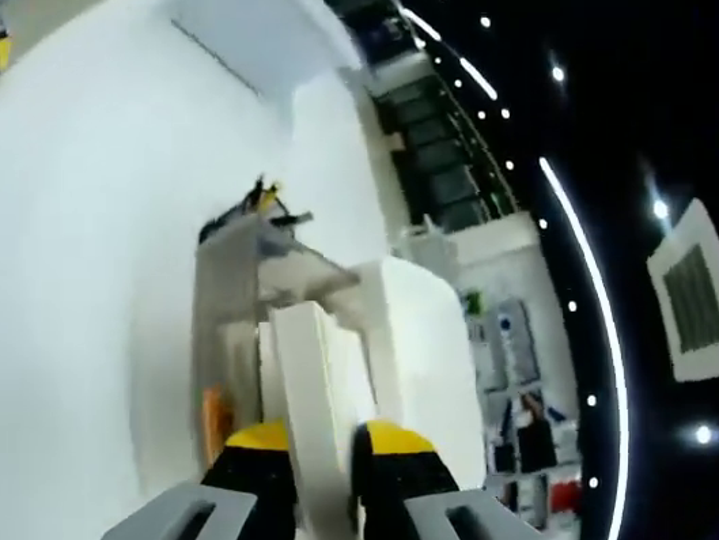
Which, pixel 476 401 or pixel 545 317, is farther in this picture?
pixel 545 317

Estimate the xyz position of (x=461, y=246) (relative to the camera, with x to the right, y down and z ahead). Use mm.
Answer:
(1883, -441, 5092)

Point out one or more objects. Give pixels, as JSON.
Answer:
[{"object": "flat white box", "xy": [317, 430]}, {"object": "white desk", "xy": [60, 252]}, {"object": "dark pen holder", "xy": [242, 203]}]

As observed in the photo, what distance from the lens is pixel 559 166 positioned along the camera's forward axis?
9.940ft

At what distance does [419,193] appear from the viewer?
5.360 metres

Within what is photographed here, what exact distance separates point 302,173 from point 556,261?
496.4 centimetres

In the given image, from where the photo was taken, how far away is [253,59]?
18.27 inches

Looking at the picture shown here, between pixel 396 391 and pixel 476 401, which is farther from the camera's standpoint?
pixel 476 401

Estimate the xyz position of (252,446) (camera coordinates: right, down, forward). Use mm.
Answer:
(-34, 56, 75)

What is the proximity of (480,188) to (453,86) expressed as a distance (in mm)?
2300

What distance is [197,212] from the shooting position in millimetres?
334

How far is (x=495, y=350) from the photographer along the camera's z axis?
4413 mm

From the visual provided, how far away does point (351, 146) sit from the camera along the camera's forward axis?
110.1 centimetres

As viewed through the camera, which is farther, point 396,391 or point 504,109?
point 504,109

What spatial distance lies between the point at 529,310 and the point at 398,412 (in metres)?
5.199

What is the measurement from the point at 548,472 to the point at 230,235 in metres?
5.252

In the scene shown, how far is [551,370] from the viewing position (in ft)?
12.803

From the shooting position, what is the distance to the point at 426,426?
182 mm
